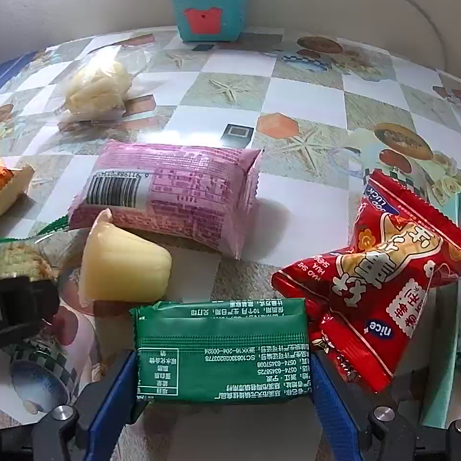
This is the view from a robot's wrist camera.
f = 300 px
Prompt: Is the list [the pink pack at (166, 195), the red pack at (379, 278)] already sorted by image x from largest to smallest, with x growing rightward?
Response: no

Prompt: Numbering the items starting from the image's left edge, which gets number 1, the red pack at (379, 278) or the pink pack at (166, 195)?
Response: the pink pack

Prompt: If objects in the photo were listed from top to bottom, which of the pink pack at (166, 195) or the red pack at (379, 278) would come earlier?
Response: the pink pack

